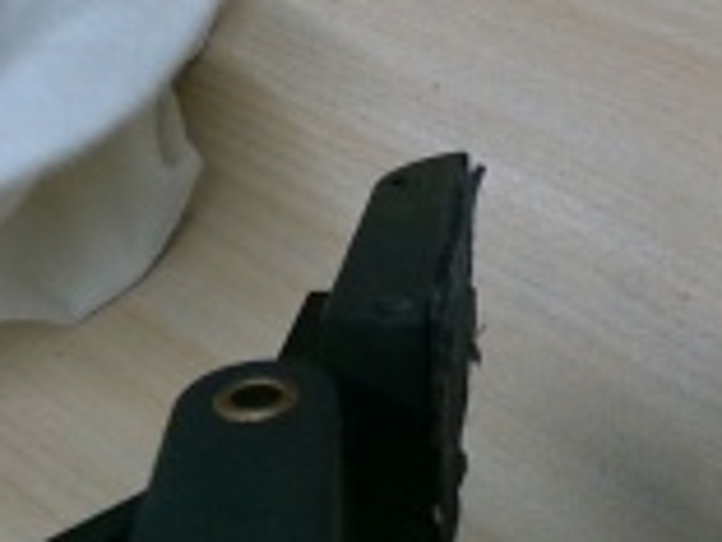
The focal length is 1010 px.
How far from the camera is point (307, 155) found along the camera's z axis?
16.8 cm

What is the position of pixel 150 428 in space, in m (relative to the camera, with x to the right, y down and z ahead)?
(-0.029, 0.022, 0.153)

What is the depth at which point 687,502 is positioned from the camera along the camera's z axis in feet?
0.422

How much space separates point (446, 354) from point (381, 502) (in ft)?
0.039

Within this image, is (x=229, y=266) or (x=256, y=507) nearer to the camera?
(x=256, y=507)

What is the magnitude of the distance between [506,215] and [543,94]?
0.077 feet

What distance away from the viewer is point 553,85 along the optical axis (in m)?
0.162

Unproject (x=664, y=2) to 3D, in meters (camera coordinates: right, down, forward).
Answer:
(0.052, -0.046, 0.165)

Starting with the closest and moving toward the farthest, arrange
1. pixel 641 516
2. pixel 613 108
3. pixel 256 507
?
pixel 256 507 → pixel 641 516 → pixel 613 108

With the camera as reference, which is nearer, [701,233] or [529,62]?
[701,233]

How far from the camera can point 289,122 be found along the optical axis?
17.2cm

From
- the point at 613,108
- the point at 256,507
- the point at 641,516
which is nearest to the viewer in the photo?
the point at 256,507

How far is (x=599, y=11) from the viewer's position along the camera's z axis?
0.548ft

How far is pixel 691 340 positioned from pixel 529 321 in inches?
0.92

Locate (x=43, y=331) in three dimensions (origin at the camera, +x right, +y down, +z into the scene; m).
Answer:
(-0.047, 0.009, 0.165)

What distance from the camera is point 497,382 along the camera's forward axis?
14.3 cm

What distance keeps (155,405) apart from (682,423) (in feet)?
0.248

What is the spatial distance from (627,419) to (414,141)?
58 mm

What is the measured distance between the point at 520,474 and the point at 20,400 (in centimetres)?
7.5

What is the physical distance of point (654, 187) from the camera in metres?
0.150

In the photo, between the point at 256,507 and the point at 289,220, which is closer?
the point at 256,507

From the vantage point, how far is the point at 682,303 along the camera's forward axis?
0.461ft

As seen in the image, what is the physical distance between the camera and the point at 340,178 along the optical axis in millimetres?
165
